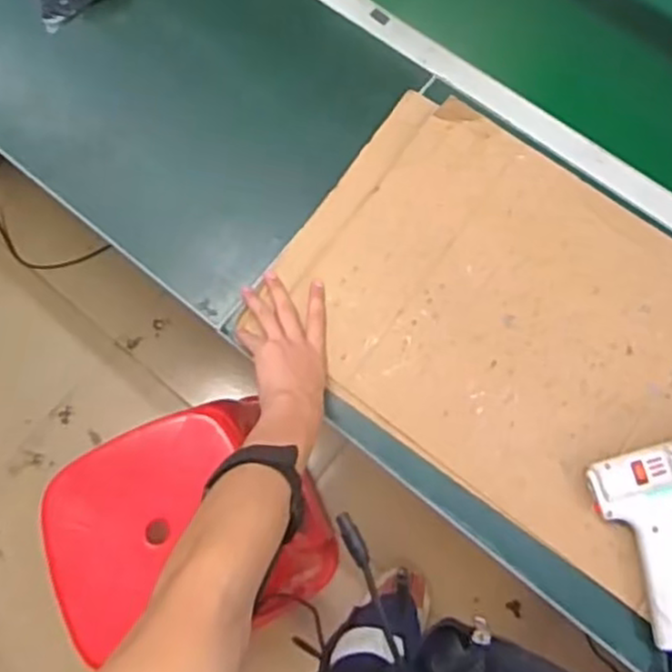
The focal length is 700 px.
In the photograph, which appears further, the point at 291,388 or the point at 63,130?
the point at 63,130

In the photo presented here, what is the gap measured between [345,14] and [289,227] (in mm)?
289

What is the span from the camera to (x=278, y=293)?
0.758 meters

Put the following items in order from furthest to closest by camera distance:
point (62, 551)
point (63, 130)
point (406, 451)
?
point (62, 551)
point (63, 130)
point (406, 451)

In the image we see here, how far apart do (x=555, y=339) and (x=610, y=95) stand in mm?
518

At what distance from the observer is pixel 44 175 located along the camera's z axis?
0.800 m

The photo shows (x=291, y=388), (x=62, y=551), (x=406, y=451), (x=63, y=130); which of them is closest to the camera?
(x=291, y=388)

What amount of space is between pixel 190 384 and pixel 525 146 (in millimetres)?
947

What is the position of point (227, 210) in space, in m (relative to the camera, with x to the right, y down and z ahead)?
(-0.120, -0.148, 0.794)

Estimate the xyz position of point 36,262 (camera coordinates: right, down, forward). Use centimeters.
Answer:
(-64.1, -17.7, 157.3)

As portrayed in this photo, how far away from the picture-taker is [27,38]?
0.868m

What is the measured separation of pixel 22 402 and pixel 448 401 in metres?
1.058

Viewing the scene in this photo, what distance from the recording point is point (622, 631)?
690mm

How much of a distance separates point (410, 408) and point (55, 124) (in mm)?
525

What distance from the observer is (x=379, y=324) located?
756 millimetres

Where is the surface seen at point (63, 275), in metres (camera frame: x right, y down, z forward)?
(-0.579, -0.147, 1.564)

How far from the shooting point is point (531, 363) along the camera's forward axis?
29.02 inches

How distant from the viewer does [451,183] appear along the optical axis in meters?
0.773

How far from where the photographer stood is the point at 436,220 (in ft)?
2.534

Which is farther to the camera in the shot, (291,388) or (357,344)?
(357,344)

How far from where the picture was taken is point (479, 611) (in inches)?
53.83

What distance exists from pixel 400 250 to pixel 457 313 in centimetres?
9.3
